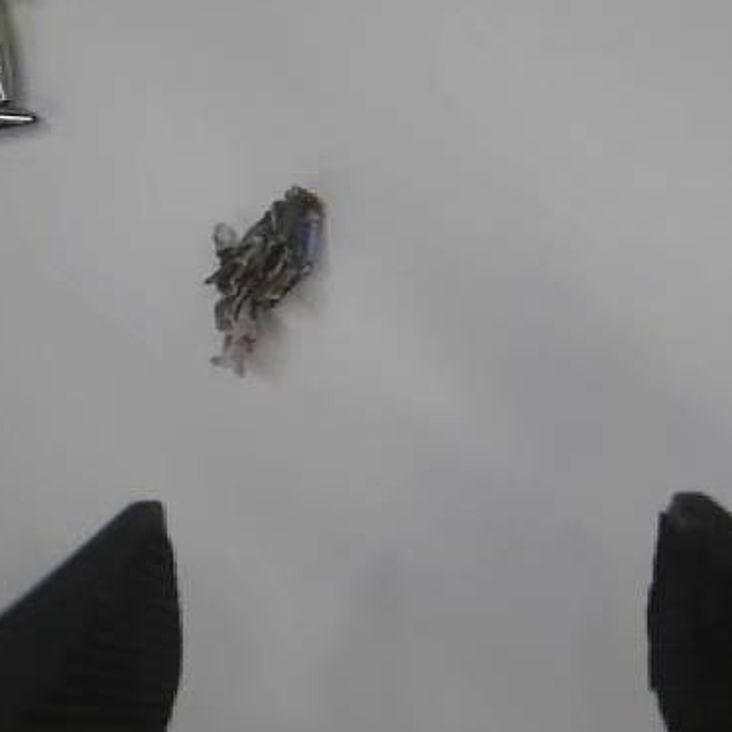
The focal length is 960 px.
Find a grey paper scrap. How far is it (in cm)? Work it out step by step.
Pixel: (262, 268)
Edge pixels: (214, 323), (306, 188)
Size in pixels = √((306 − 214)² + (323 − 188)²) = 163 px
Real size ≈ 4.7 cm
Distance from the camera = focal length × real size ÷ size in pixels = 960 × 4.7 ÷ 163 = 27.7 cm
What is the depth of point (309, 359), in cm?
28.3
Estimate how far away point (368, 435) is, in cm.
28.0
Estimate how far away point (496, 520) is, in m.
0.274
